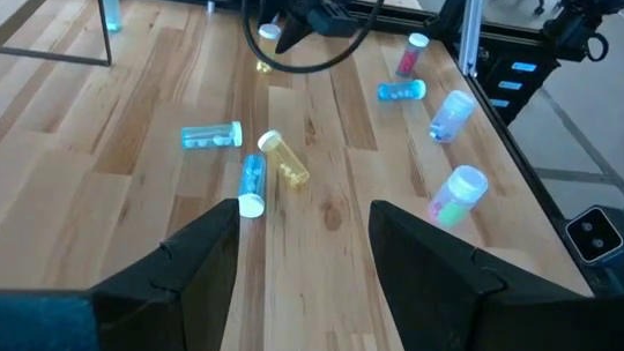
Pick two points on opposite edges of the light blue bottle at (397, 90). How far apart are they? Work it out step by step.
Physical span ≈ 6.8 cm
Endpoints: (378, 91), (425, 89)
Span in pixels = √((425 − 378)² + (91 − 89)²) = 47 px
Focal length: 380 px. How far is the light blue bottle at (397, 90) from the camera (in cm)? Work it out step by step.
Distance from the camera = focal length × physical span ÷ span in pixels = 380 × 6.8 ÷ 47 = 55.0 cm
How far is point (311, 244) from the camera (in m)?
0.34
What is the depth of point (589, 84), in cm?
255.3
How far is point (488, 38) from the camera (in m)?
0.67
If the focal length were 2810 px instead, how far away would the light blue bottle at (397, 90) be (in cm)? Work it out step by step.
Distance from the camera = focal length × physical span ÷ span in pixels = 2810 × 6.8 ÷ 47 = 406.6 cm
